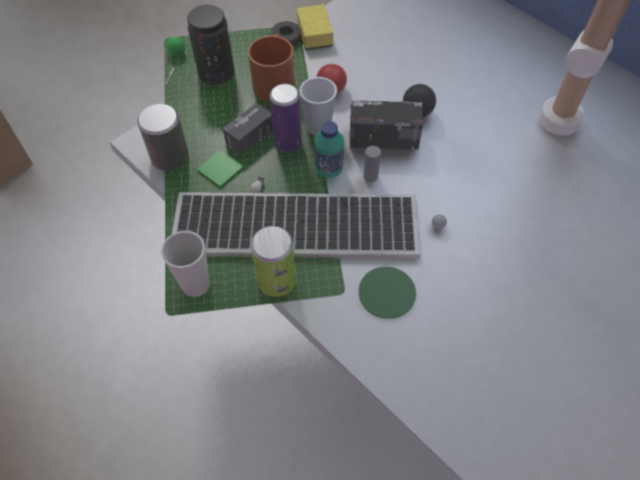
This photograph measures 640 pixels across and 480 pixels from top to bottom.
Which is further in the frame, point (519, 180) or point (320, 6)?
point (320, 6)

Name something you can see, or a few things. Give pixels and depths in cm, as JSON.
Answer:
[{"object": "cylinder", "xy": [372, 163], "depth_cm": 115.8}, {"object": "ball", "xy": [422, 97], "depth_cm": 123.8}]

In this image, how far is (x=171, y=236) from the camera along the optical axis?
1.008m

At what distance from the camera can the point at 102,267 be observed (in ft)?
6.297

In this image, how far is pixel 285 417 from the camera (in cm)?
167.2

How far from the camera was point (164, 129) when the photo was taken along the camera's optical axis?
1135 millimetres

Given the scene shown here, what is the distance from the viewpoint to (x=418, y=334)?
103.9 centimetres

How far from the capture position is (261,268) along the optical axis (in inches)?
39.50

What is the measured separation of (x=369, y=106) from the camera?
3.993 feet

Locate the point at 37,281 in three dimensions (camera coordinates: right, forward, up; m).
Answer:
(-0.832, 1.896, -0.122)

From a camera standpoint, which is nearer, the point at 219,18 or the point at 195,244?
the point at 195,244

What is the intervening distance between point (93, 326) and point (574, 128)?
134.8 cm

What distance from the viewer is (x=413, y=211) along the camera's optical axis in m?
1.152

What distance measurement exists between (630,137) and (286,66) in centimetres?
68.7

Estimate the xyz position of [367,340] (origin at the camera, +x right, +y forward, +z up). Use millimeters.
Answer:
(76, 1034, -162)

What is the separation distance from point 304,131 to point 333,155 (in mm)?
144

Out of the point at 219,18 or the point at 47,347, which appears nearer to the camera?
the point at 219,18

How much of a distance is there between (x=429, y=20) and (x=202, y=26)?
20.84 inches
